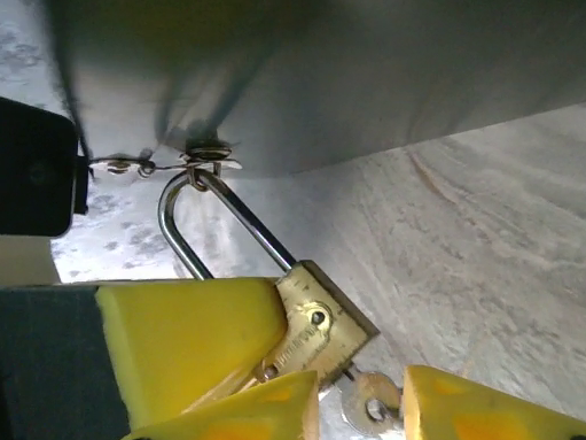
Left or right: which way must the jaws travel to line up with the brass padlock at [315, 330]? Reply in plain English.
From the hand's current position, the brass padlock at [315, 330] is to the left.

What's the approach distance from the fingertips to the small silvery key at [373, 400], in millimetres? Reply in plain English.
The gripper's remaining advance to be level with the small silvery key at [373, 400] is 6 mm.

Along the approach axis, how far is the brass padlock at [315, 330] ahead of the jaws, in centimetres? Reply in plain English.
Along the tool axis, the brass padlock at [315, 330] sits beyond the tool tip by 1.3 cm.

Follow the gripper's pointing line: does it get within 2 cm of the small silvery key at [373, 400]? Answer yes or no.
Yes

